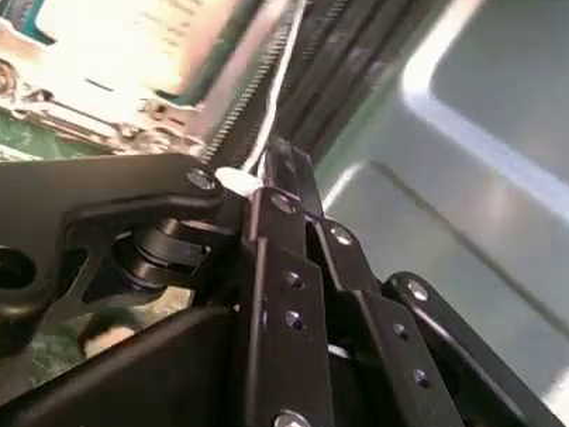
Question: Is the spot at column 319, row 20 more in the foreground than the spot at column 78, row 190?
Answer: No

Question: How far does the thin pale rod @ column 276, row 93 sit from the spot at column 337, row 202, in cm? A rough figure will do.
Answer: 5

Question: The thin pale rod @ column 276, row 93 is how far from the camera, in cm? A rough figure will do.
Answer: 17

Question: Estimate the true distance between the spot at column 78, row 190 and the spot at column 559, row 50. [cm] A rough figure will do.
Answer: 14

